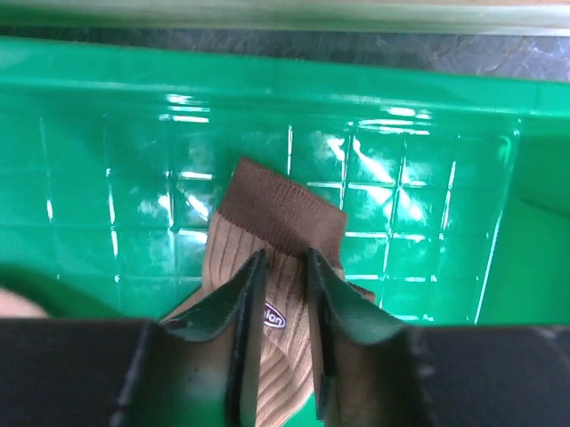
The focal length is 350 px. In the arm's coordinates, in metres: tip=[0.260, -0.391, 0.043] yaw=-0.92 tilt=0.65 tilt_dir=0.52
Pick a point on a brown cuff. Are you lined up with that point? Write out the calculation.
Brown cuff: at (280, 209)
Where the gripper would land, going straight down: (285, 254)
Offset right in the picture ≈ -0.002 m
Offset up in the picture ≈ 0.019 m
Picture right, in the arm's axes = (cos(yaw), sin(yaw)) = (cos(-0.92), sin(-0.92)) = (0.606, -0.796)
Picture up, in the arm's axes = (-sin(yaw), cos(yaw)) = (0.796, 0.606)
Move = offset right * picture right + offset up * picture up = -0.002 * (0.606, -0.796) + 0.019 * (0.796, 0.606) = (0.014, 0.013) m
Goal = tip + move = (0.260, -0.391) + (0.014, 0.013) = (0.274, -0.378) m
Distance to move = sqrt(0.014^2 + 0.013^2) = 0.019 m
Lined up (within 0.02 m)? 0.019 < 0.02, so yes
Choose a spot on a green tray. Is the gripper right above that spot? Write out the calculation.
Green tray: at (107, 133)
Where the gripper would land, going straight down: (285, 254)
Offset right in the picture ≈ -0.077 m
Offset up in the picture ≈ 0.052 m
Picture right, in the arm's axes = (cos(yaw), sin(yaw)) = (cos(-0.92), sin(-0.92)) = (0.606, -0.796)
Picture up, in the arm's axes = (-sin(yaw), cos(yaw)) = (0.796, 0.606)
Move = offset right * picture right + offset up * picture up = -0.077 * (0.606, -0.796) + 0.052 * (0.796, 0.606) = (-0.005, 0.093) m
Goal = tip + move = (0.260, -0.391) + (-0.005, 0.093) = (0.255, -0.298) m
Distance to move = sqrt((-0.005)^2 + 0.093^2) = 0.093 m
Lined up (within 0.02 m)? 0.093 >= 0.02, so no
